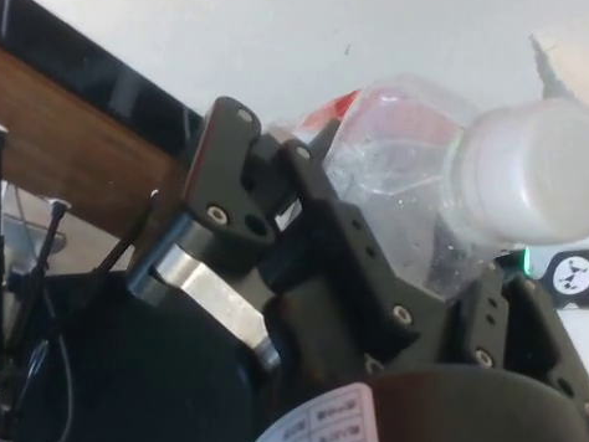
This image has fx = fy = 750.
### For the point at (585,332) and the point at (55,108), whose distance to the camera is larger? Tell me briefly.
The more distant is the point at (55,108).

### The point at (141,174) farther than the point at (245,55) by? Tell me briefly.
About 0.403 metres further away.

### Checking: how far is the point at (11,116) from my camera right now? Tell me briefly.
Around 1.035 metres.

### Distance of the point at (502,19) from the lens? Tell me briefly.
Maybe 0.600 metres.

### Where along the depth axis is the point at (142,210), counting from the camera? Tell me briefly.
1.257 metres from the camera.

